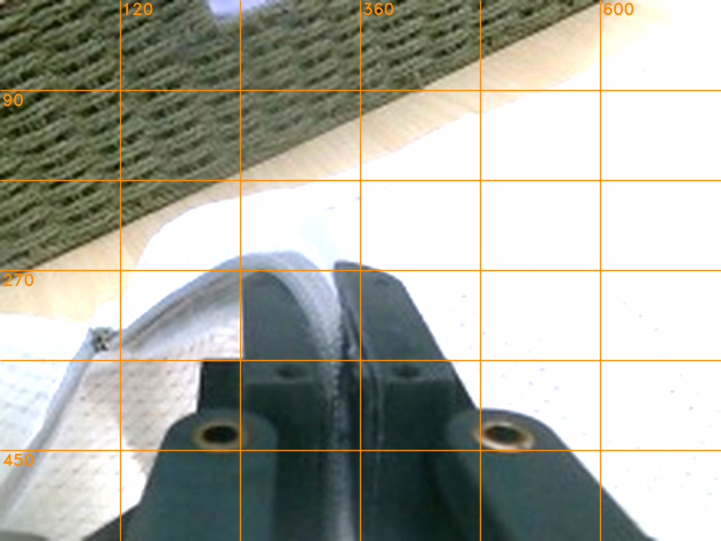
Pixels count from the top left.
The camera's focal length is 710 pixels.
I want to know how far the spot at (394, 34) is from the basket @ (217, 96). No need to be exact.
9cm
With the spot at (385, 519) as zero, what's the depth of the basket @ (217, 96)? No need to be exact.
24cm
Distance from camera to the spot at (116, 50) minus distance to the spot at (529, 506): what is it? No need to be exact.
23cm
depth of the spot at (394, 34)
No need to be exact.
35cm
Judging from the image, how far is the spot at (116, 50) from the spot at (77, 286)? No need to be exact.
10cm
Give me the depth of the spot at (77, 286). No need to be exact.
31cm
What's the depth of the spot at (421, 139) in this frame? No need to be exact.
35cm
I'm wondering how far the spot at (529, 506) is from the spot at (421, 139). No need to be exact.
30cm
